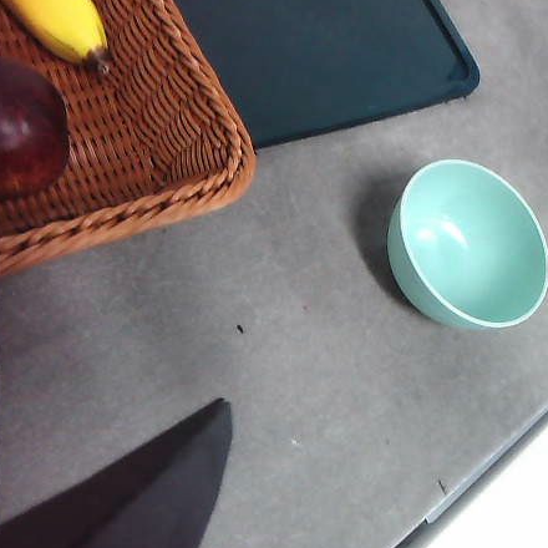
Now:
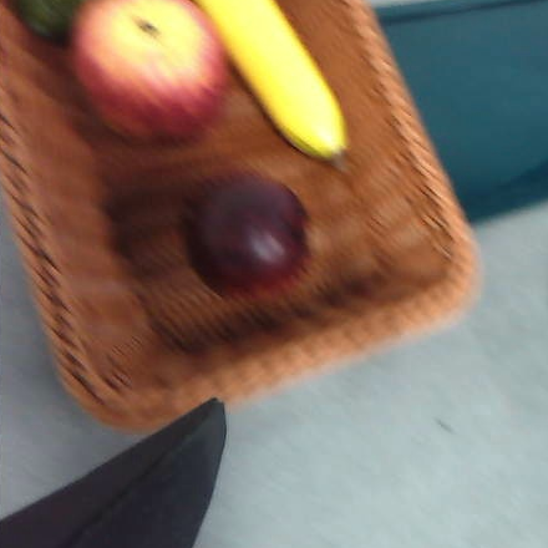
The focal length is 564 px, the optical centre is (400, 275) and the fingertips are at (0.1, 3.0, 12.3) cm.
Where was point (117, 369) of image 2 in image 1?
out of view
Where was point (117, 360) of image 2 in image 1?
out of view
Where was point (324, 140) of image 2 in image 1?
[83, 40]
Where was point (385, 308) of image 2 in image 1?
[159, 196]
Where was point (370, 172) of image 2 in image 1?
[139, 78]
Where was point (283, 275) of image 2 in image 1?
[37, 158]
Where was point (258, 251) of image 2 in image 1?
[6, 129]
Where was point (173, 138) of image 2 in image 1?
out of view
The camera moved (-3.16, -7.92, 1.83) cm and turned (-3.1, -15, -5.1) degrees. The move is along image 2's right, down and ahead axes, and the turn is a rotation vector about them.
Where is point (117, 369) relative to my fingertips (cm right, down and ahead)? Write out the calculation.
Match in image 1: out of view, so can't triangulate
Depth ≈ 24.1 cm
Right of the camera = (x - centre x) × depth / focal length = (117 - 400) × 24.1 / 564 = -12.1 cm
Down from the camera = (y - centre y) × depth / focal length = (369 - 275) × 24.1 / 564 = 4.0 cm
Offset = (right, down, depth) - fingertips = (-12.1, 4.0, 24.1) - (0.1, 3.0, 12.3) = (-12.2, 1.0, 11.8) cm
Between the fingers? no
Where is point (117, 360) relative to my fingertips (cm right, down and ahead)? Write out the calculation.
Match in image 1: out of view, so can't triangulate
Depth ≈ 24.5 cm
Right of the camera = (x - centre x) × depth / focal length = (117 - 400) × 24.5 / 564 = -12.3 cm
Down from the camera = (y - centre y) × depth / focal length = (360 - 275) × 24.5 / 564 = 3.7 cm
Offset = (right, down, depth) - fingertips = (-12.3, 3.7, 24.5) - (0.1, 3.0, 12.3) = (-12.4, 0.7, 12.2) cm
Between the fingers? no
